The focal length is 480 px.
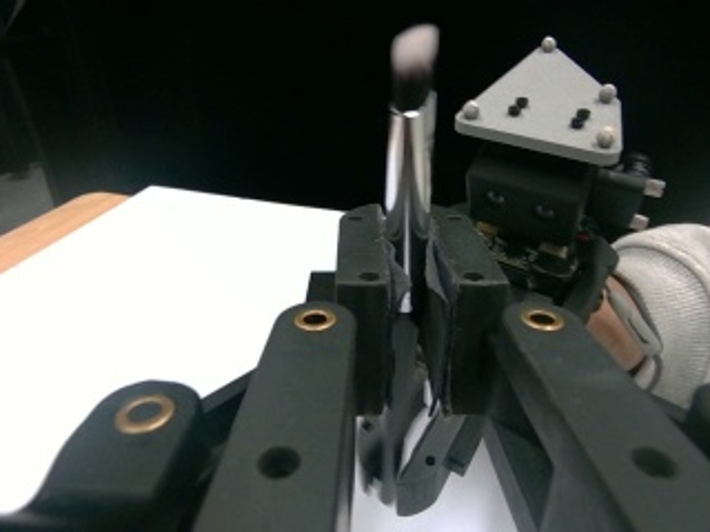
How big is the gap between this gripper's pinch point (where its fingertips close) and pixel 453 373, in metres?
0.033

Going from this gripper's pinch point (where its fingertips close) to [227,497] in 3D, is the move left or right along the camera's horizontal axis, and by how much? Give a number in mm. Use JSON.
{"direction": "left", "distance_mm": 20}

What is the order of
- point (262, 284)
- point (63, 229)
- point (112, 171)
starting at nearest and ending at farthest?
point (262, 284)
point (63, 229)
point (112, 171)

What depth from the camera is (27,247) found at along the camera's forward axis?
503mm

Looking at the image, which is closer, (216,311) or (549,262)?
(549,262)

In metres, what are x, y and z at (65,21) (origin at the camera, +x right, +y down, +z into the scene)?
(-0.680, -0.577, 1.140)

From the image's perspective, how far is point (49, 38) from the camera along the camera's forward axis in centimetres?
116.8

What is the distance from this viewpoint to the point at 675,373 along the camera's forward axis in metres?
0.232

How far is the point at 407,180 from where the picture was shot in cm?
9.9

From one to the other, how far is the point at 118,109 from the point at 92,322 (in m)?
1.082

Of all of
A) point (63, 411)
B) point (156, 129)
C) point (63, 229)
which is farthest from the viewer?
point (156, 129)

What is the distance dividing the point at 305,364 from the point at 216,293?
14.22 inches

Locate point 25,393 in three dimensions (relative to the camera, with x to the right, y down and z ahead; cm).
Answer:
(-21.2, 8.2, 31.3)

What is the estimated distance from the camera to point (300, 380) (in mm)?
63

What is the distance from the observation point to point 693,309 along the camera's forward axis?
0.231m

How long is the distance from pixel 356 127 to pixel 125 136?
0.698 meters

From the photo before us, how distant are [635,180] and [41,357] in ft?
1.247

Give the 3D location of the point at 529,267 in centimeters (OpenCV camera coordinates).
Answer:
(6.9, 0.0, 18.8)

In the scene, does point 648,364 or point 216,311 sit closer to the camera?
point 648,364

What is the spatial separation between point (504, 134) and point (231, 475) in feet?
0.530

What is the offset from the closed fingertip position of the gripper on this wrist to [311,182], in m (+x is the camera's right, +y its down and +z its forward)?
(-0.104, -0.183, 0.984)

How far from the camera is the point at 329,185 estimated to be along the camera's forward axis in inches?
42.22

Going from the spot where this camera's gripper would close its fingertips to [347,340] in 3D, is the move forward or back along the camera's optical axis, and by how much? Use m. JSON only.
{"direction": "back", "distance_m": 0.036}

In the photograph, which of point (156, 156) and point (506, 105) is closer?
point (506, 105)

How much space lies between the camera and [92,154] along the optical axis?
131.5cm

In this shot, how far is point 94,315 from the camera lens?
0.382 metres

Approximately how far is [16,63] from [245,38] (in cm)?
59.9
